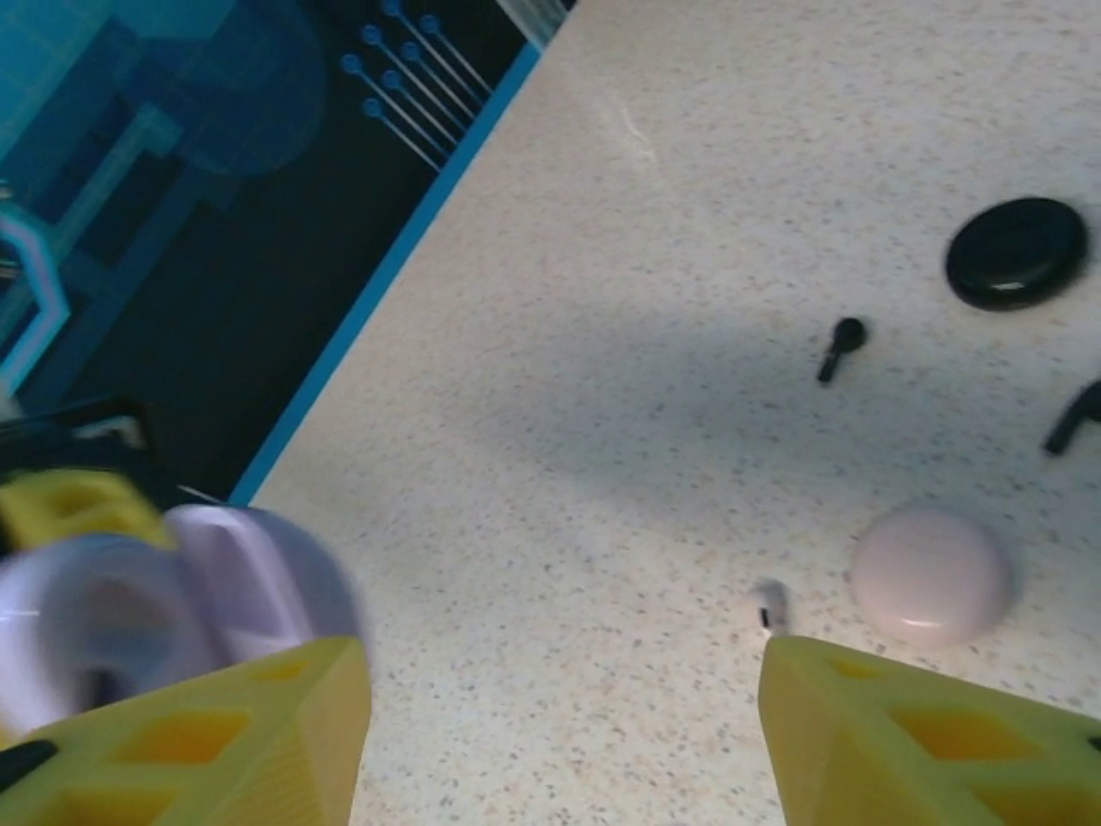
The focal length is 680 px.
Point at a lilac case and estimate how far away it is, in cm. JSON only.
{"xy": [155, 594], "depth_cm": 9.2}
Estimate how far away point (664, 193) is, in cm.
45.3
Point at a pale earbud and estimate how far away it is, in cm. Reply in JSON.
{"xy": [769, 603], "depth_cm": 27.4}
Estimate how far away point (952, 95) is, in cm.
33.9
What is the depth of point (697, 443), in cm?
33.8
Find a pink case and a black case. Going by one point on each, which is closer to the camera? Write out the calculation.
Pink case: at (929, 573), depth ~ 22.5 cm
Black case: at (1015, 253), depth ~ 26.0 cm
Depths: 22.5 < 26.0
Answer: pink case
